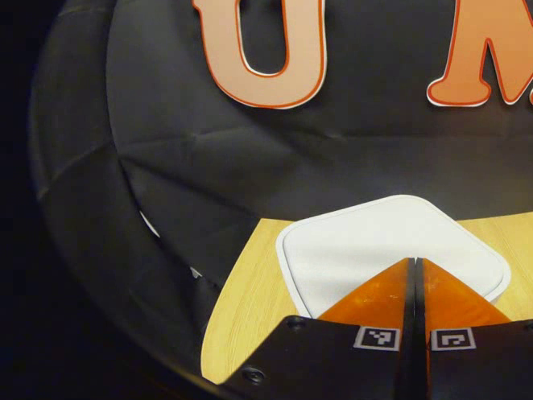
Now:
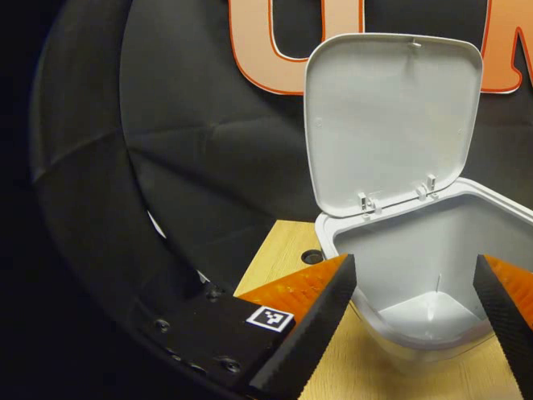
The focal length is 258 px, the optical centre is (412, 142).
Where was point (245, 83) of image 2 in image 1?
[223, 96]
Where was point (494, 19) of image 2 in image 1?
[461, 30]
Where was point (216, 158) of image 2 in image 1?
[200, 164]
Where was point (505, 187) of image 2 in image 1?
[474, 193]
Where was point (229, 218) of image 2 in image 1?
[217, 218]
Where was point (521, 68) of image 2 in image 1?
[490, 81]
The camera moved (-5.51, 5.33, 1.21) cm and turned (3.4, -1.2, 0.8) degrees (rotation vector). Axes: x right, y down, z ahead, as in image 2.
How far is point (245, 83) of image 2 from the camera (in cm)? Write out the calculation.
In image 1: (223, 96)
Lens distortion: too large to triangulate
Depth ≈ 40.0 cm
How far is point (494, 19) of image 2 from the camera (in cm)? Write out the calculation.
In image 1: (461, 30)
Lens distortion: too large to triangulate
Depth ≈ 39.4 cm
